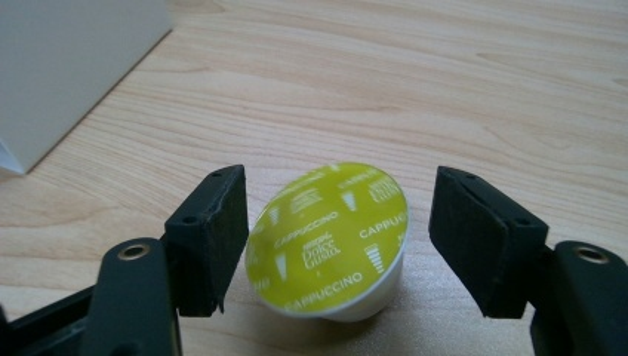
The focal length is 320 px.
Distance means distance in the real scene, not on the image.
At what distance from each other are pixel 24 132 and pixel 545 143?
0.248 m

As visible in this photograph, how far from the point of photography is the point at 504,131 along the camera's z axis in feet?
0.546

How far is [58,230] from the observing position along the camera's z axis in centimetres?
13.5

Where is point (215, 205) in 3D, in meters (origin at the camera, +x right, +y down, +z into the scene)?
(-0.023, 0.006, 0.078)

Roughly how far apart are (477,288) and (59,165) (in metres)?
0.182

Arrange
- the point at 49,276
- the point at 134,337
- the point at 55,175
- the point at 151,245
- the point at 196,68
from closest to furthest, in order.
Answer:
the point at 134,337 < the point at 151,245 < the point at 49,276 < the point at 55,175 < the point at 196,68

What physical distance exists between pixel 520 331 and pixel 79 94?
0.727 ft

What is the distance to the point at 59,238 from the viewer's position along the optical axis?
13.3 centimetres

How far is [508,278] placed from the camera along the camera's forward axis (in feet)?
0.235

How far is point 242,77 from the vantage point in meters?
0.188

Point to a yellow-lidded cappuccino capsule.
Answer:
(331,238)

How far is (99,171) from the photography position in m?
0.151

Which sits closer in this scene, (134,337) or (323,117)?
(134,337)

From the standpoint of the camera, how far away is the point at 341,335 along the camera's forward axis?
11.3 cm

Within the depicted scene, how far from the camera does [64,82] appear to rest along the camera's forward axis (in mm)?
153

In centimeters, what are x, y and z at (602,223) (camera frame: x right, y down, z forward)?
(12.5, 1.9, 13.8)

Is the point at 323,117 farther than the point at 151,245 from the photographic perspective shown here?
Yes

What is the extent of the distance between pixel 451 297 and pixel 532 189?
69 mm
